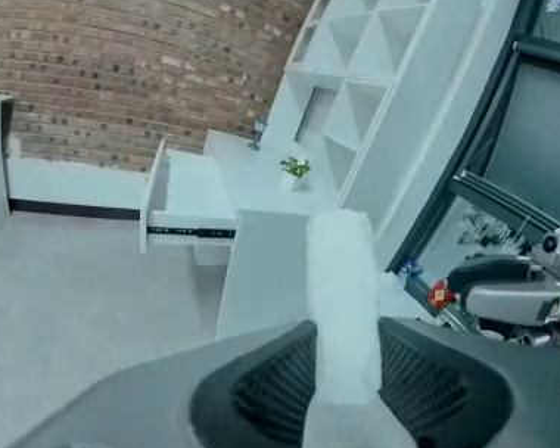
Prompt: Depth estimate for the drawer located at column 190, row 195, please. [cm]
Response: 86.2 cm

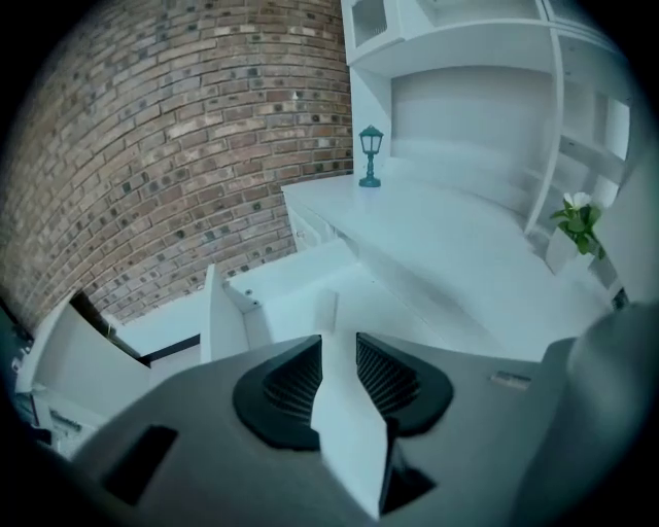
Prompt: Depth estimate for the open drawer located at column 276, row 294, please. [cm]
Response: 30.2 cm

